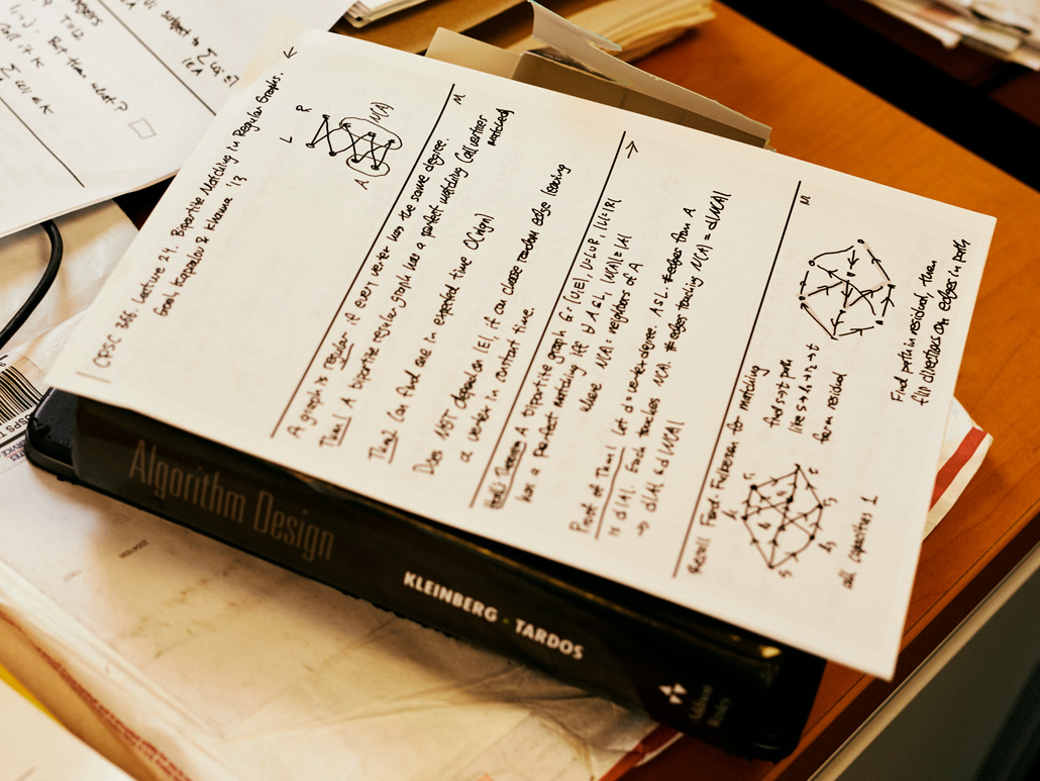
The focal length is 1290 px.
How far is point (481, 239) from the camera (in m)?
0.429
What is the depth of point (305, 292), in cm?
41.0
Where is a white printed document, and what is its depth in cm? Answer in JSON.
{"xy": [560, 330], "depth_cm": 40.8}
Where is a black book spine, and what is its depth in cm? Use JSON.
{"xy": [449, 580], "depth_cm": 37.6}
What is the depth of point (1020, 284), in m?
0.542
